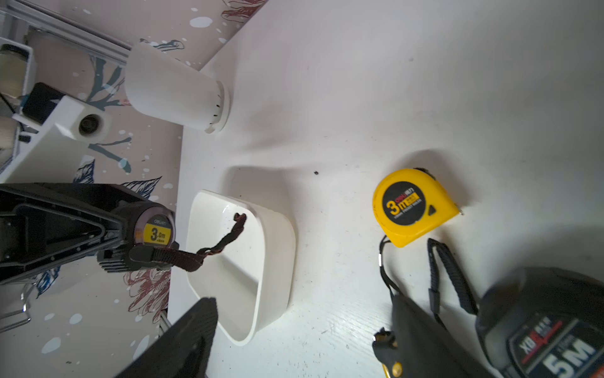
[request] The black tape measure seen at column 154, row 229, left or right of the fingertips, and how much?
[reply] Left by 13.3 centimetres
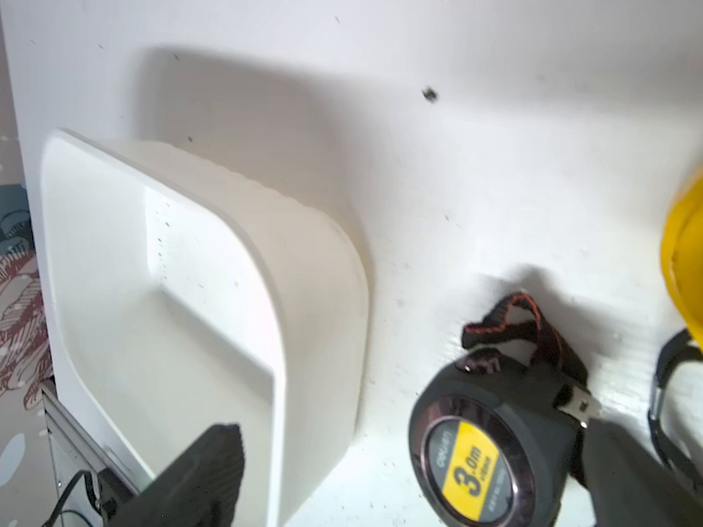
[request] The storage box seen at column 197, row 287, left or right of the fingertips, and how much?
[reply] Left by 15.2 centimetres
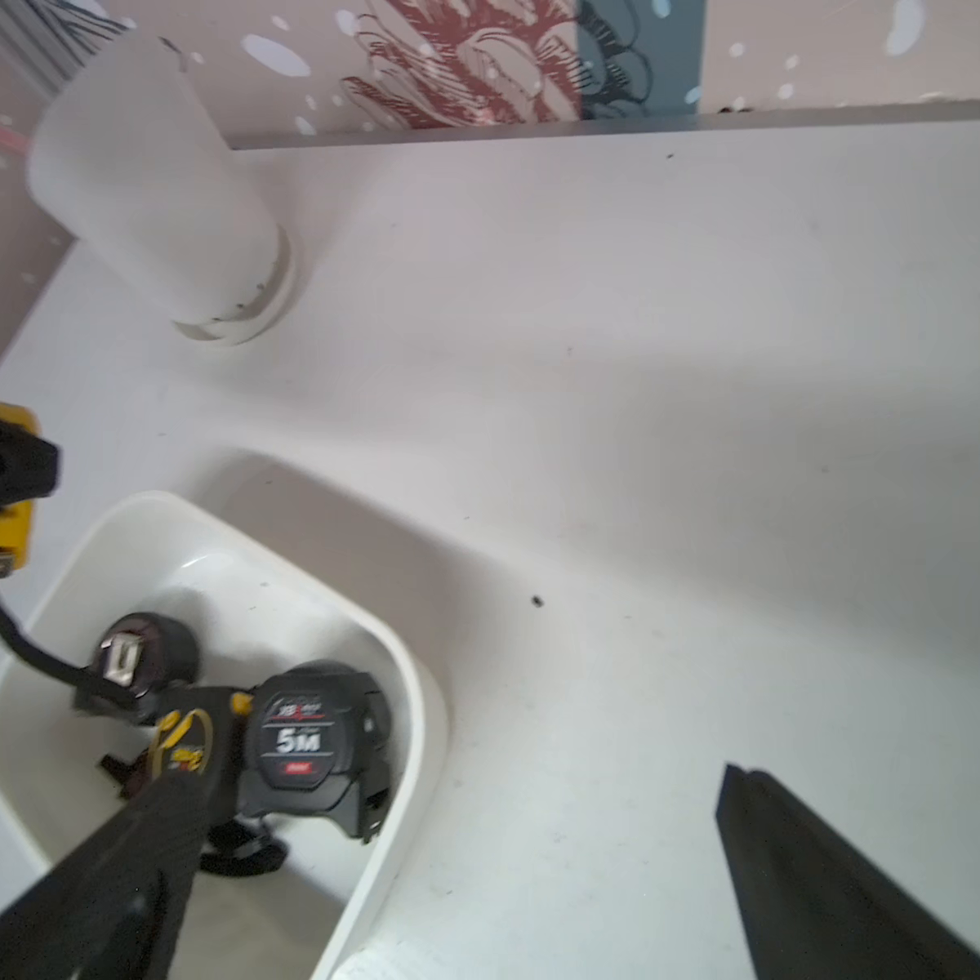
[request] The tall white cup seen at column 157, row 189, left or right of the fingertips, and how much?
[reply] Left by 18.1 centimetres
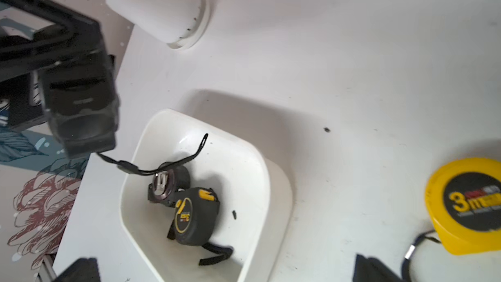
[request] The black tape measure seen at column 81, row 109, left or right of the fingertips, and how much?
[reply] Left by 7.3 centimetres
